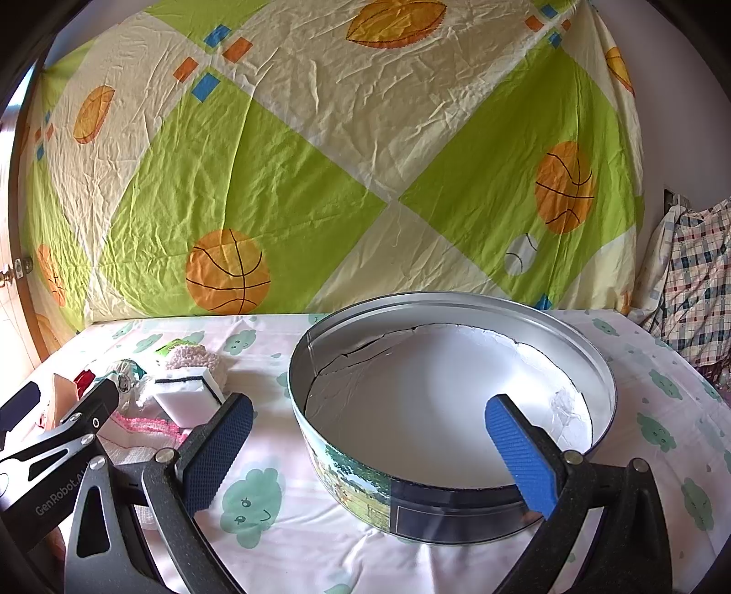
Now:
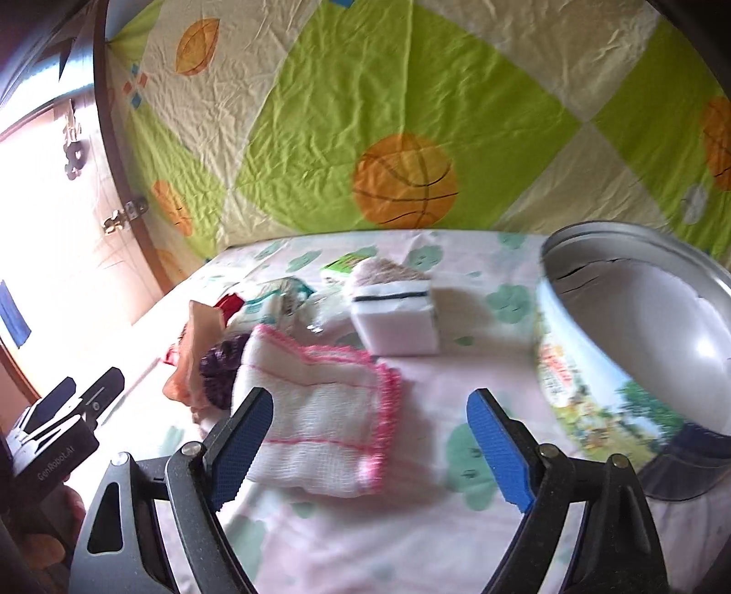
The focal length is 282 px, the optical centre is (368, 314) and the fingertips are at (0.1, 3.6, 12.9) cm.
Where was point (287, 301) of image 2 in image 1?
[123, 381]
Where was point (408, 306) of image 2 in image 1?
[188, 387]
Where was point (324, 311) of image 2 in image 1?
[145, 390]
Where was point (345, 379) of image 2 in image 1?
[152, 444]
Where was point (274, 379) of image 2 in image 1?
[105, 441]
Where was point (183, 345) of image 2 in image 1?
[49, 411]
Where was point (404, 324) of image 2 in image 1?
[188, 402]
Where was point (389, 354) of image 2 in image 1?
[190, 426]
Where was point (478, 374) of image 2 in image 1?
[255, 441]
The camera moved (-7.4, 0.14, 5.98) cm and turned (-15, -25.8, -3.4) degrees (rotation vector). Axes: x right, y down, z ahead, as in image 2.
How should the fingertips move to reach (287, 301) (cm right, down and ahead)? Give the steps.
Same point in image 1: (123, 381)
Lens distortion: too large to triangulate
Depth by eye: about 26.8 cm
Right of the camera: about -8.0 cm
Down from the camera: about -1.3 cm
From the fingertips = (right, down, depth) - fingertips = (-8.0, -1.3, 26.8) - (0.1, 3.6, 12.9) = (-8.1, -4.9, 13.9) cm
Would the fingertips close on that exact spot? no
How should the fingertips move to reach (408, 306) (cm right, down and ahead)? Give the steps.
Same point in image 1: (188, 387)
Lens distortion: too large to triangulate
Depth by eye: about 17.8 cm
Right of the camera = (x - centre x) * depth / focal length = (408 - 368) * 17.8 / 282 = 2.5 cm
Down from the camera = (y - centre y) * depth / focal length = (306 - 314) * 17.8 / 282 = -0.5 cm
From the fingertips = (right, down, depth) - fingertips = (2.5, -0.5, 17.8) - (0.1, 3.6, 12.9) = (2.4, -4.1, 4.9) cm
Would the fingertips close on that exact spot? no
